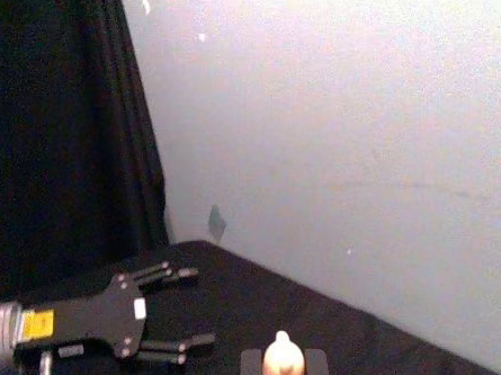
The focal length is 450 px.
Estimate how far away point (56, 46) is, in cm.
86.8
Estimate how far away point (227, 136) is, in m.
0.72
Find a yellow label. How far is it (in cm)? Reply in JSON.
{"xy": [37, 321], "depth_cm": 34.5}
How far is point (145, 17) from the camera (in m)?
0.82
